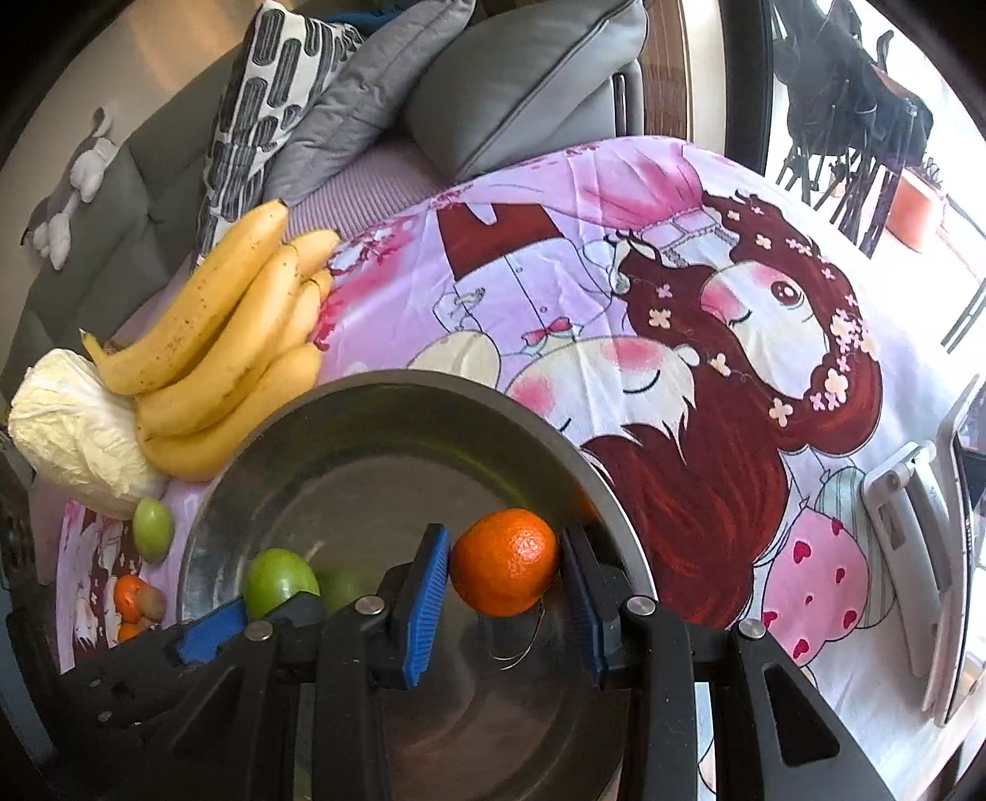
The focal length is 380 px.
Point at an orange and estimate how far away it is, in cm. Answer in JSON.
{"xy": [505, 563], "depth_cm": 10.7}
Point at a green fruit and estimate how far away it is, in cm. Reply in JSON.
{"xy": [278, 574], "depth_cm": 13.4}
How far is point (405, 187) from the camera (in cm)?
34.4
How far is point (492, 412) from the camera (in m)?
0.145
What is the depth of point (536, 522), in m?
0.117
